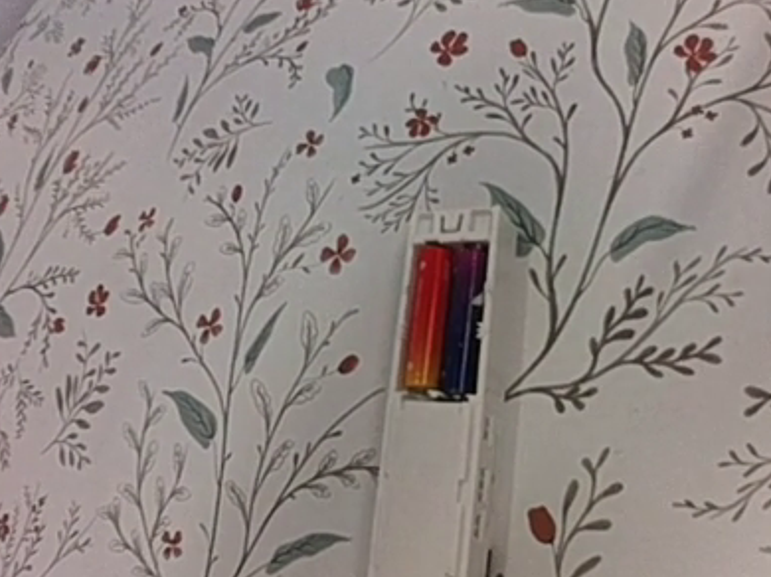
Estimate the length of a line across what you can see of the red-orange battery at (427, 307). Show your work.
Actual span ≈ 4.3 cm
Endpoints: (420, 389), (434, 245)
Span in the image = sqrt((434 - 420)^2 + (389 - 245)^2) = 145 px
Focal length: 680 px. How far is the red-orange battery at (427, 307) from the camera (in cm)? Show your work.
Distance from the camera = focal length * actual span / span in the image = 680 * 4.3 / 145 = 20.2 cm
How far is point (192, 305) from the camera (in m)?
0.260
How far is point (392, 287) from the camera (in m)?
0.228
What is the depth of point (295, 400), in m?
0.228
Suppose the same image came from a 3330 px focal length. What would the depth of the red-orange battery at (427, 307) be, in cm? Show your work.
Distance from the camera = focal length * actual span / span in the image = 3330 * 4.3 / 145 = 98.8 cm
